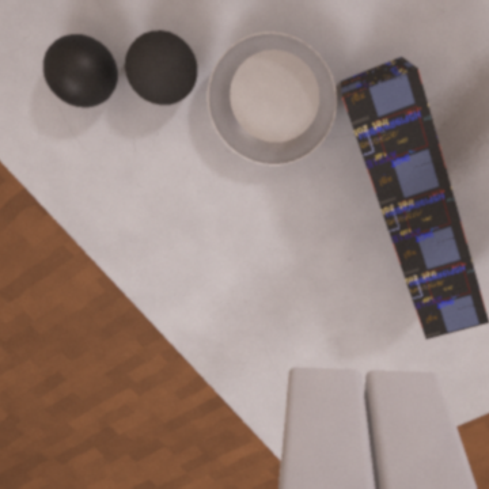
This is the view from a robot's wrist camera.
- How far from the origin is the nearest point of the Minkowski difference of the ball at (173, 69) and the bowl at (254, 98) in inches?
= 0.4
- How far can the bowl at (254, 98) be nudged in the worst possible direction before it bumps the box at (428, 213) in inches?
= 0.2
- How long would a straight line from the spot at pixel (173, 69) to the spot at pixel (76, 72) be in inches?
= 2.9
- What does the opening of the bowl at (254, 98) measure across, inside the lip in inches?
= 4.0
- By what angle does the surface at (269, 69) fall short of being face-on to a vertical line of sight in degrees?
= 0
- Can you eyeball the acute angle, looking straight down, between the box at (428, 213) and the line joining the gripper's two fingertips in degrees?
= 68
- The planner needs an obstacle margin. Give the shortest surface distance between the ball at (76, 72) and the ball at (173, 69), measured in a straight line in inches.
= 0.4
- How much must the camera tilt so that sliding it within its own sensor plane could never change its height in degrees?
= 27
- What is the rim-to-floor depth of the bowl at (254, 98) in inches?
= 0.9
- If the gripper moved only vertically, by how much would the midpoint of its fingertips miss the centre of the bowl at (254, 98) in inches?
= 2.2
